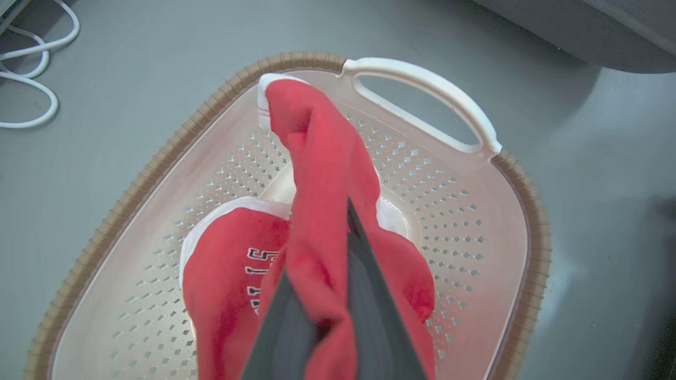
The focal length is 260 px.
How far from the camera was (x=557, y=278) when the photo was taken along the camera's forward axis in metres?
0.29

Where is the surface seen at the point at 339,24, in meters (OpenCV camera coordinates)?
(0.004, -0.225, 0.364)

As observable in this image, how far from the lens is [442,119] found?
33.3 centimetres

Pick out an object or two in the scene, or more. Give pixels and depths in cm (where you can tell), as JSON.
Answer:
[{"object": "white handle", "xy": [417, 75], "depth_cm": 14.9}, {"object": "red clothing", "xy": [317, 159]}]

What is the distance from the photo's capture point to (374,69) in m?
0.16

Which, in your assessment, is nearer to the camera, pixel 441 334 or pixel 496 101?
pixel 441 334

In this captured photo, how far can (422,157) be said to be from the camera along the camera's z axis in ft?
0.68

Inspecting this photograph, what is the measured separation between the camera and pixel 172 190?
17.5 centimetres

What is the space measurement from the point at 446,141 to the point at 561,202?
247 mm

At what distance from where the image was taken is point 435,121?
331mm

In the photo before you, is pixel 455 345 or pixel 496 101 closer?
pixel 455 345

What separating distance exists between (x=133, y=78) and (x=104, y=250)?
29.7 cm

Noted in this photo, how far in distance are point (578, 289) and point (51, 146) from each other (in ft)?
2.22

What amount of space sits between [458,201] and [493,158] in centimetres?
5.5

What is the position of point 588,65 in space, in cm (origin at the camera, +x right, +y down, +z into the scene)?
(36.4, -17.0, 35.5)

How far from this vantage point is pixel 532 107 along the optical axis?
1.115 ft

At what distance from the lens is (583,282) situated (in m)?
0.29

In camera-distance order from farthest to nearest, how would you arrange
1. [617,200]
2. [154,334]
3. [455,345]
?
1. [617,200]
2. [154,334]
3. [455,345]
